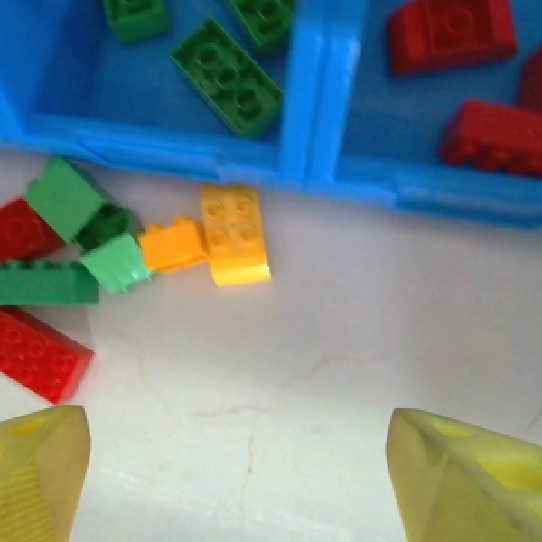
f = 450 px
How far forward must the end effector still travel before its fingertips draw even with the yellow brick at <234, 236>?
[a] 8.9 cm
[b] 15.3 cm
[b] 15.3 cm
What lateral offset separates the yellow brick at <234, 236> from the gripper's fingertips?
Left by 0.3 cm
